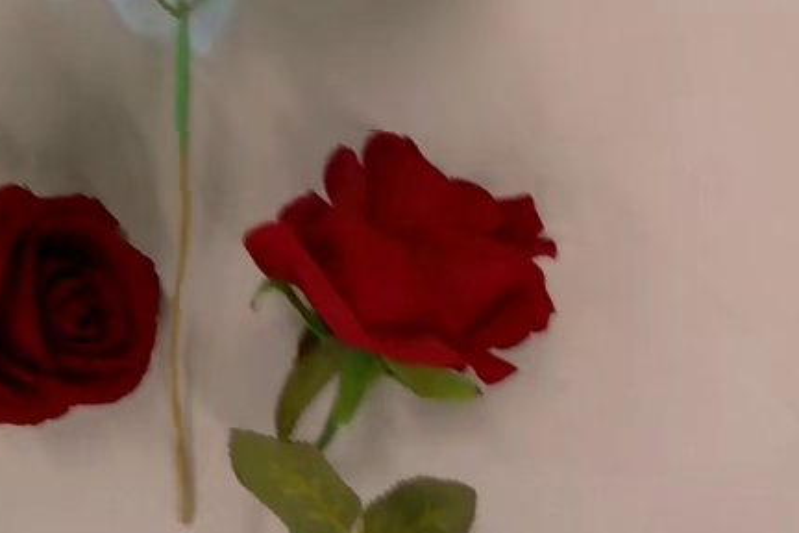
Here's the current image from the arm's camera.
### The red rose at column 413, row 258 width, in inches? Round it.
2 inches

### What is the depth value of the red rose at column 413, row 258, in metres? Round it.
0.20 metres

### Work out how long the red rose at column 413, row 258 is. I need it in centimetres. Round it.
8 centimetres

